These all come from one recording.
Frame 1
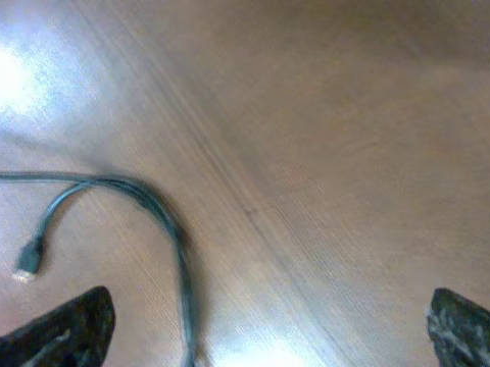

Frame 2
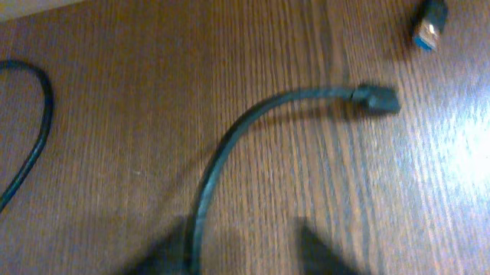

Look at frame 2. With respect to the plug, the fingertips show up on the left side of the frame.
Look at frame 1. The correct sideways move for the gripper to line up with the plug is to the left.
